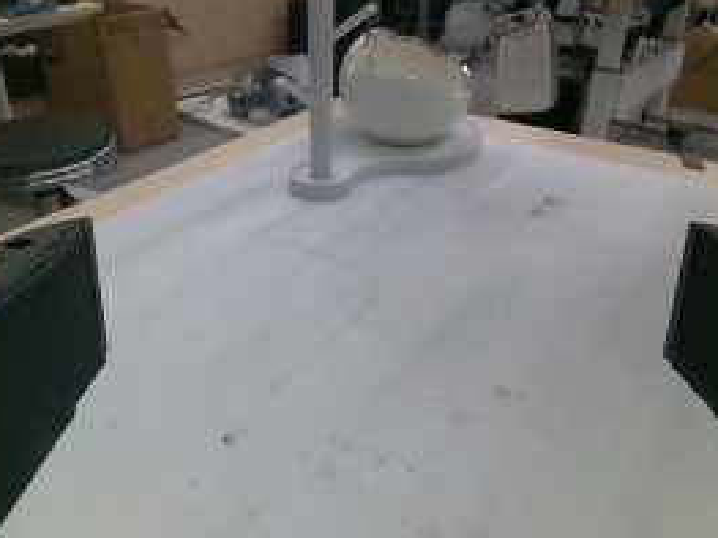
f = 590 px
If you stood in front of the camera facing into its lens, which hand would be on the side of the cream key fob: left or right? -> left
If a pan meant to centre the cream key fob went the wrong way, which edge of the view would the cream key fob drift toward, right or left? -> right
